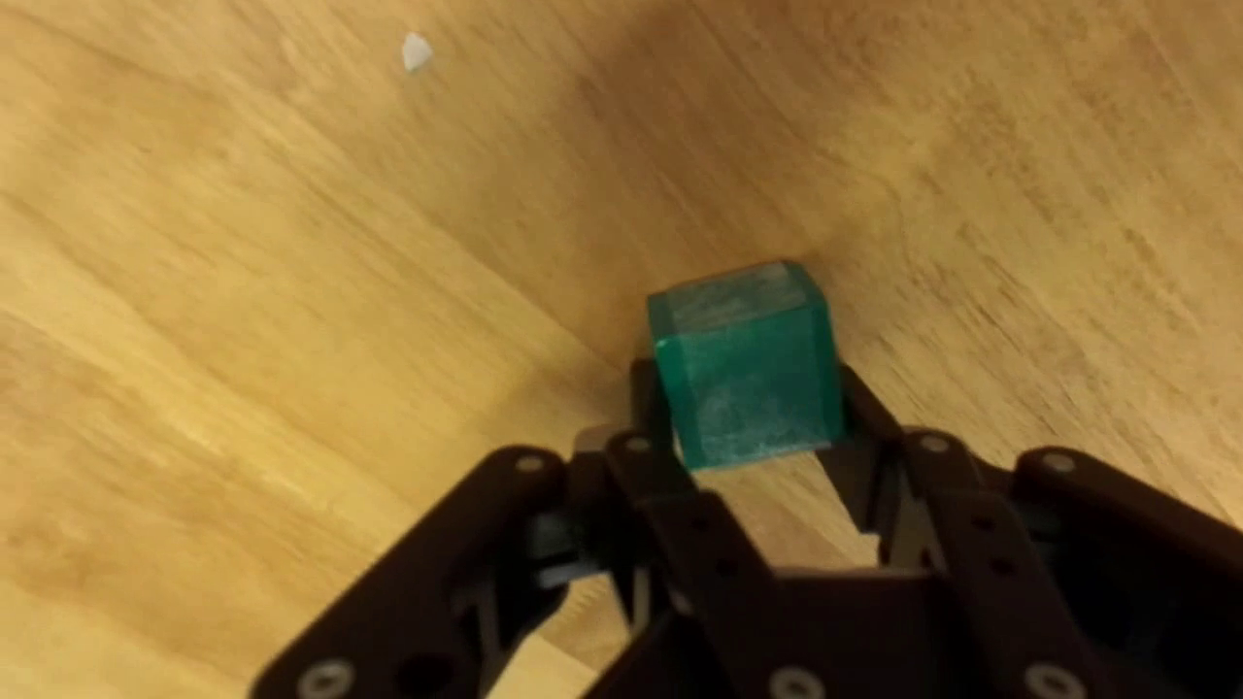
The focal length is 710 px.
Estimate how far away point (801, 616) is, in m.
0.078
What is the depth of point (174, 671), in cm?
21.4
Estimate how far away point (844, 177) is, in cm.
15.2
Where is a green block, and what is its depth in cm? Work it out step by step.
Position in the image: (756, 379)
Endpoints: (729, 273), (766, 458)
Apparent size = sqrt((766 - 729)^2 + (458 - 273)^2) = 189 px
Real size ≈ 4.1 cm
Depth = focal length * real size / apparent size = 710 * 4.1 / 189 = 15.4 cm
